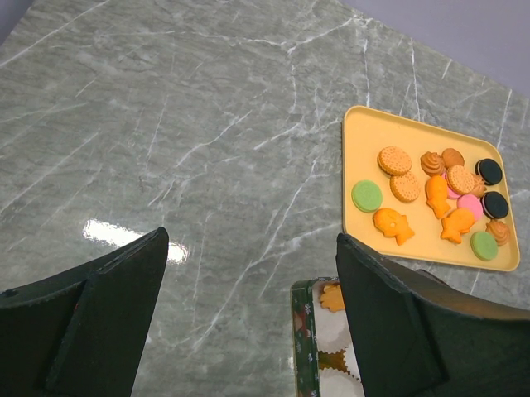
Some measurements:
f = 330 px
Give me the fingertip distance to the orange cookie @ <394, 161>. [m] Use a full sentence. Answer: The orange cookie @ <394, 161> lies roughly 0.378 meters from the fingertips.
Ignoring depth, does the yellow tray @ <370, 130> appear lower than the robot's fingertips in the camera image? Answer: Nope.
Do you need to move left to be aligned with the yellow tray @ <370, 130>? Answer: Nope.
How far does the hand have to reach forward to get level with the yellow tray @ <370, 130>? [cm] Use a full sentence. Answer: For the fingertips to be even with the yellow tray @ <370, 130>, the arm must advance 31.7 centimeters.
